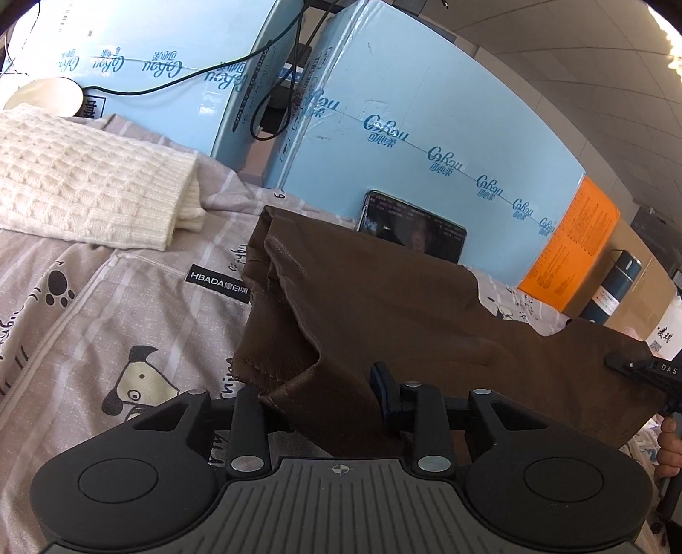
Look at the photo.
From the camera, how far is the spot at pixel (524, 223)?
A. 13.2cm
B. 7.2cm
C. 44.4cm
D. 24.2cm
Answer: C. 44.4cm
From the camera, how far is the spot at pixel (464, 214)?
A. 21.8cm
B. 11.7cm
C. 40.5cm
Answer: C. 40.5cm
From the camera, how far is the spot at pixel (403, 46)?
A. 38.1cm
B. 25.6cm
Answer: B. 25.6cm
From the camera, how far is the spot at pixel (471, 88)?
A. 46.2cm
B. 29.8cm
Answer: B. 29.8cm
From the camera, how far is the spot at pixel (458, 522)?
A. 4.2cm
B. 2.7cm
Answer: A. 4.2cm
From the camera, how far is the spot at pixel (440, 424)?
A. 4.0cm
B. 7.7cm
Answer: B. 7.7cm
